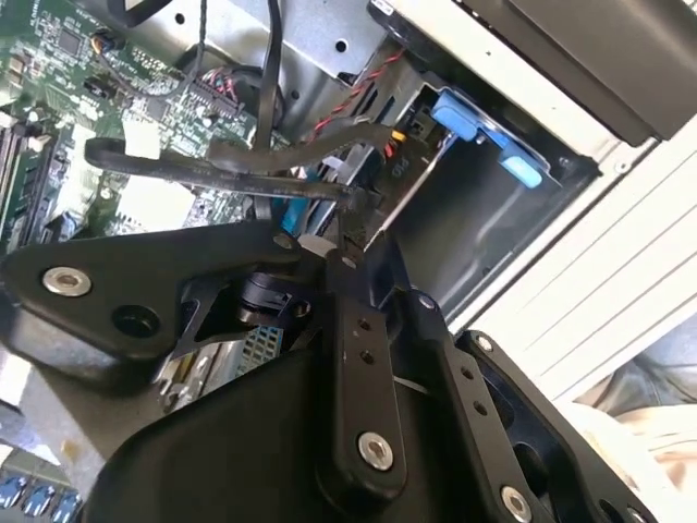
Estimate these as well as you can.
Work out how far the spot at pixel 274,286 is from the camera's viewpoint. 0.102 metres
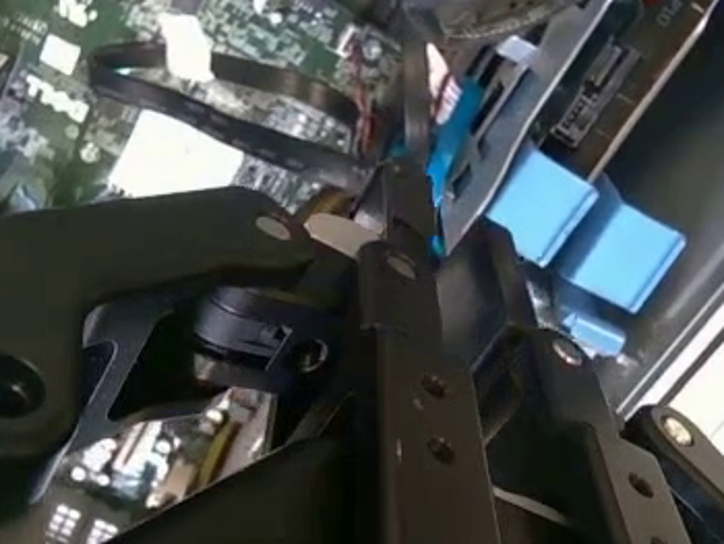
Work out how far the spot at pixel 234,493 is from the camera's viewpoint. 0.077 metres
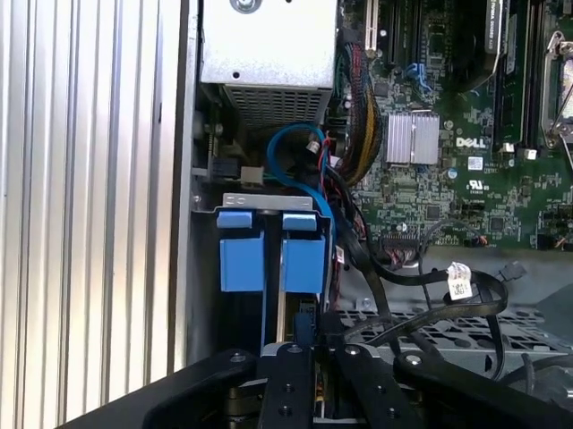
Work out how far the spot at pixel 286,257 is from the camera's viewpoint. 0.174 metres
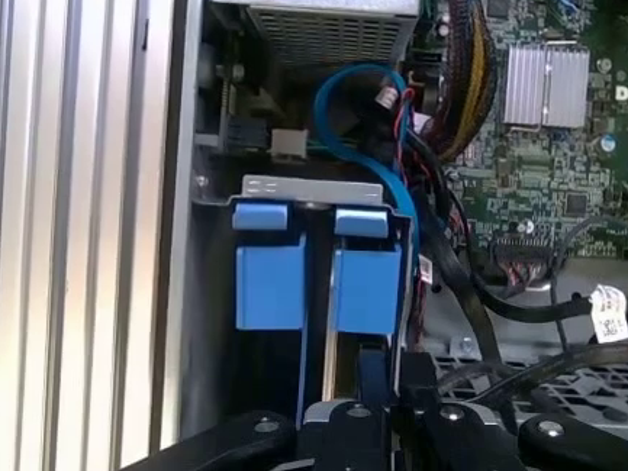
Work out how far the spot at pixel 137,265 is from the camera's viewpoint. 0.345 metres
